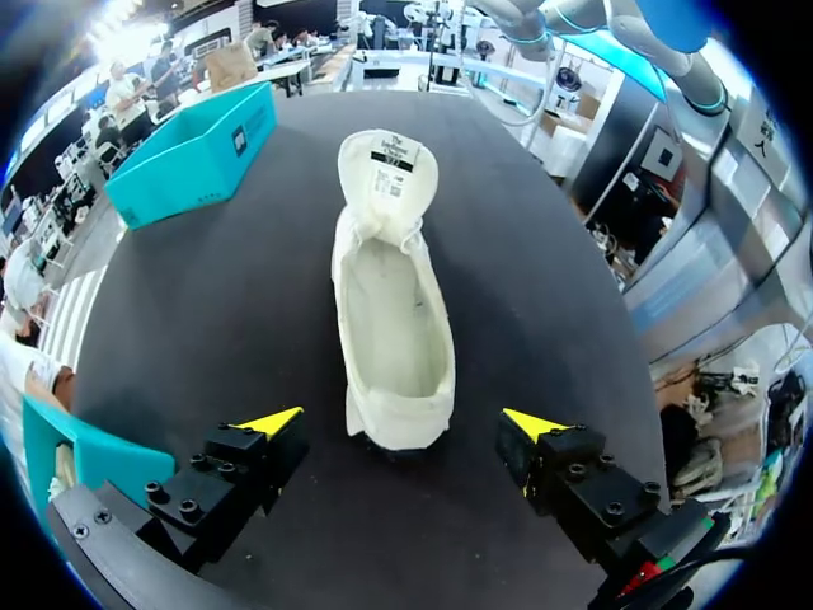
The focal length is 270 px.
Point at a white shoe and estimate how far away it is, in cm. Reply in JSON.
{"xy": [394, 323], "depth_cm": 26.2}
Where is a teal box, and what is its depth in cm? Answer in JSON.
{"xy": [207, 170], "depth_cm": 30.6}
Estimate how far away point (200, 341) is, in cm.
25.1
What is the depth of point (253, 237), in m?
0.331
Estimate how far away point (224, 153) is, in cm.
31.7
